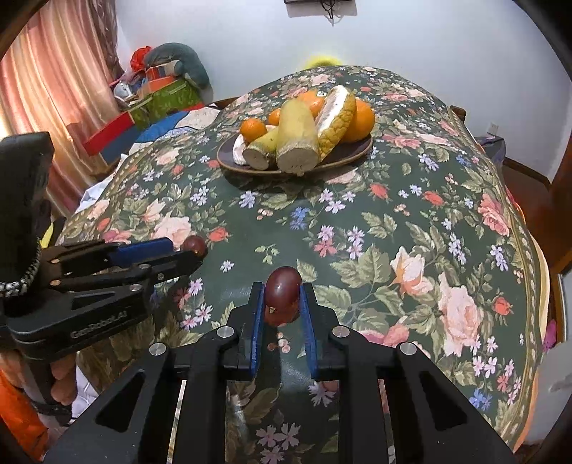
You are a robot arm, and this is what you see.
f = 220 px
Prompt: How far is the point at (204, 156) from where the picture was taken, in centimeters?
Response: 27.7 centimeters.

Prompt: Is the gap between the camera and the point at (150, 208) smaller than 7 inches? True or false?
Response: False.

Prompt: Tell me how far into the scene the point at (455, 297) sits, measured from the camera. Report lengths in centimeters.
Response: 11.7 centimeters.

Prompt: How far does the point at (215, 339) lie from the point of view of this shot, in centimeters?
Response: 7.1 centimeters.

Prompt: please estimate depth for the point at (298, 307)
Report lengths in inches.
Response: 4.8 inches.

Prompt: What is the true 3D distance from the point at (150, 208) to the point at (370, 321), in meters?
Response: 0.253 meters.

